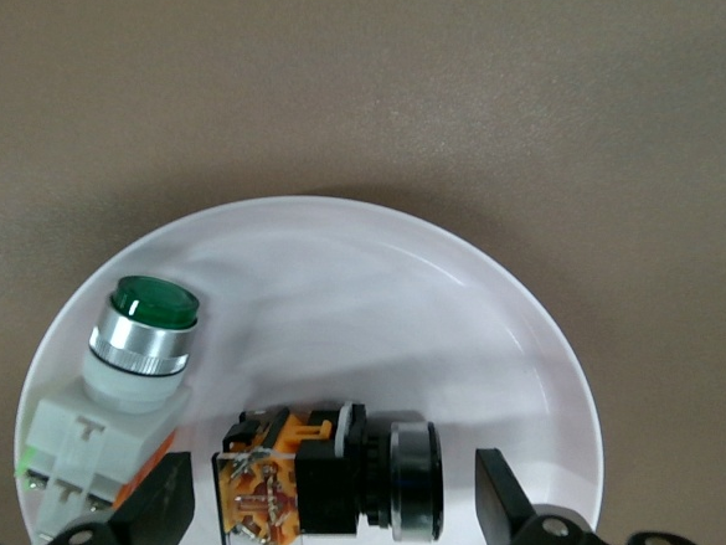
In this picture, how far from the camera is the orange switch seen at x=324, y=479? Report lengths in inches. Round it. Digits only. 5
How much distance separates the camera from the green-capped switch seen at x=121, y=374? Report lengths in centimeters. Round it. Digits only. 13
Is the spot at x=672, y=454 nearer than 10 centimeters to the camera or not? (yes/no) No.
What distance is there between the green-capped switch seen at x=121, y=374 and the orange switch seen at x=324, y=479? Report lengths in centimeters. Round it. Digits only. 6
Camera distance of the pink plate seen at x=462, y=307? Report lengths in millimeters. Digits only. 151
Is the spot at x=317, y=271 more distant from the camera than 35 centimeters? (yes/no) No.
